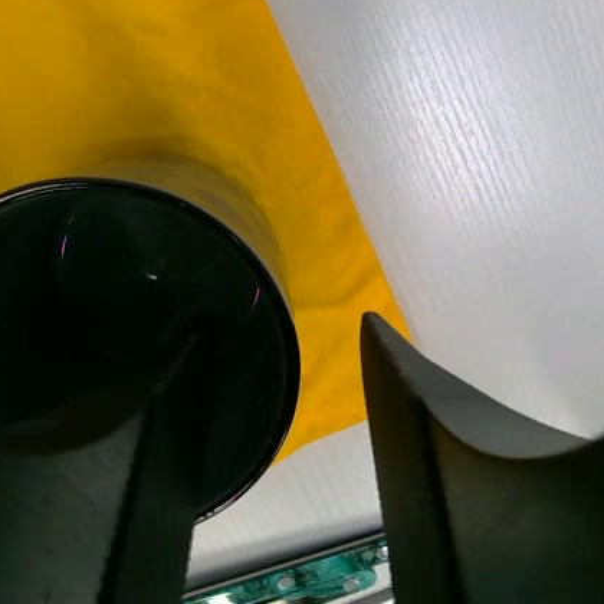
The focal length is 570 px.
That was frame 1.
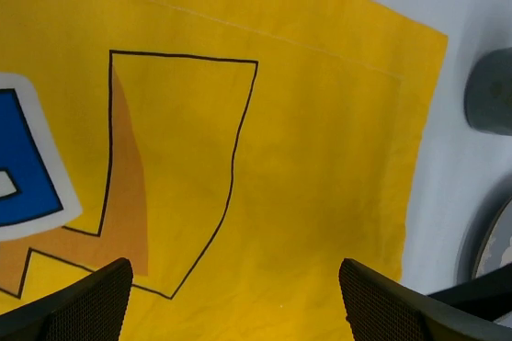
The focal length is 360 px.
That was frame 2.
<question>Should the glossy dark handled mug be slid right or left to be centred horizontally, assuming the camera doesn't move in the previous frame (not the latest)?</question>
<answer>right</answer>
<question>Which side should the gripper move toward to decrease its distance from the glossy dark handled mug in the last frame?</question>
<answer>right</answer>
